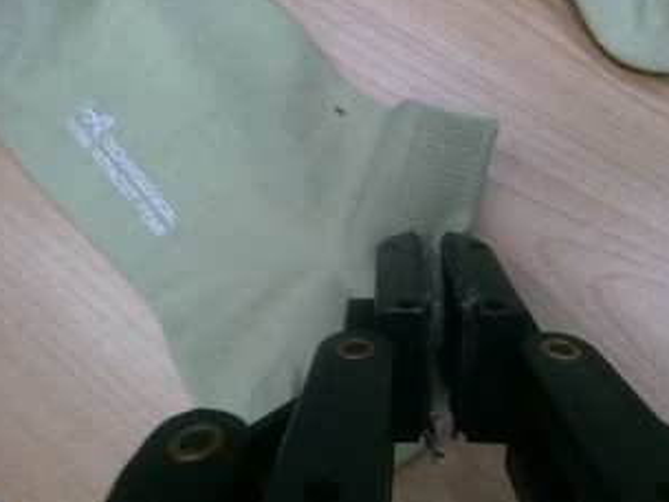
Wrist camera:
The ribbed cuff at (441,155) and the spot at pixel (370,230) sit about 20 mm from each other.
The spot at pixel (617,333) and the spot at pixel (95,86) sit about 147 mm from each other.
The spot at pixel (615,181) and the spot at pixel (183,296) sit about 110 mm from each other.
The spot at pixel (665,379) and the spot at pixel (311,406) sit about 89 mm from each other.
